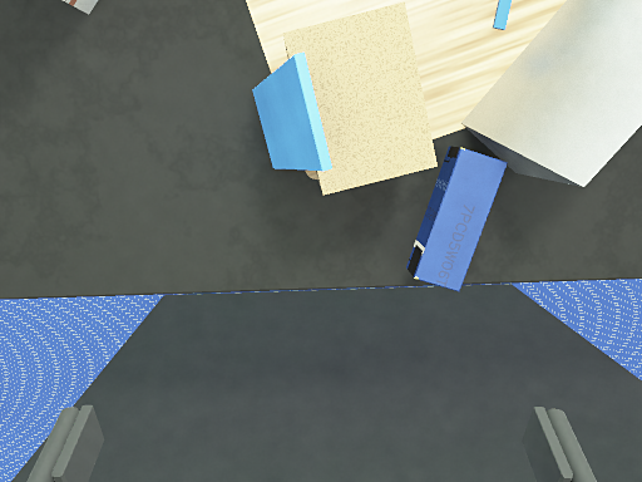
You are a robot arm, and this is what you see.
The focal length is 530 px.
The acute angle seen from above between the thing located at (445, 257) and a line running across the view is 73°.
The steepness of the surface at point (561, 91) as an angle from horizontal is 60°.
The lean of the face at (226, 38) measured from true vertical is 90°.
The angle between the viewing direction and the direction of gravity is 12°.
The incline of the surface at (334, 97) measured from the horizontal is 0°.
